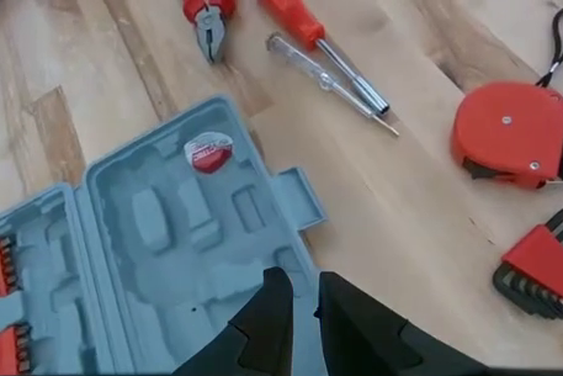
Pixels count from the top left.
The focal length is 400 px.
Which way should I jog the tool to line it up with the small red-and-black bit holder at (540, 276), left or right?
Right
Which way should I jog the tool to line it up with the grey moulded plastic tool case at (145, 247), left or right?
Left
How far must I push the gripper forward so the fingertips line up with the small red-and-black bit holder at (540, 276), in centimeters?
9.1 cm
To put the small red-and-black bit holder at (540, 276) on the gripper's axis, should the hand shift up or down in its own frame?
Down
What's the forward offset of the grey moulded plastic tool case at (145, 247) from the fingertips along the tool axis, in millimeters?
151 mm
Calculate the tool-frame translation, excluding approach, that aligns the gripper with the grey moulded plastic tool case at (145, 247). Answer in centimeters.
9.5 cm to the left, then 5.5 cm down
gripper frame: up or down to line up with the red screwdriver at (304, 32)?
Up
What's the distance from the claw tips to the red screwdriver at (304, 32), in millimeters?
250 mm
